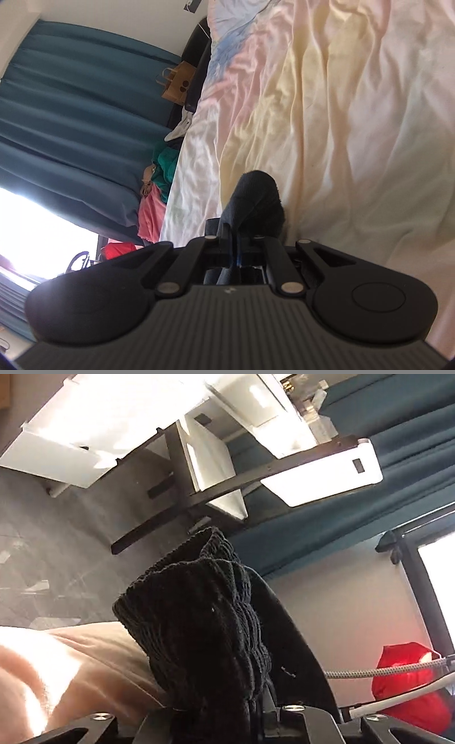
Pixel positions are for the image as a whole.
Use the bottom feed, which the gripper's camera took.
The spot at pixel (9, 503) sits 106.4 centimetres from the camera.
Comparing the spot at pixel (220, 431) with the white desk at pixel (114, 414), the nearer to the camera is the white desk at pixel (114, 414).
The spot at pixel (373, 574) sits 168.8 centimetres from the camera.
